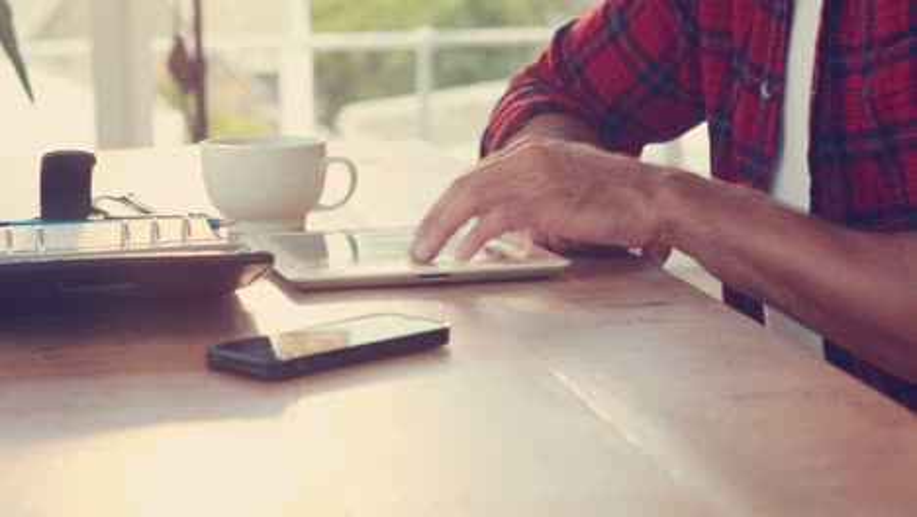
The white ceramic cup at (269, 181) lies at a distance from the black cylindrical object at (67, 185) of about 15 cm.
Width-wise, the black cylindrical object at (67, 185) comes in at 4 cm.
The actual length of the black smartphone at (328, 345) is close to 13 cm.
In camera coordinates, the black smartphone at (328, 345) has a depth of 103 cm.
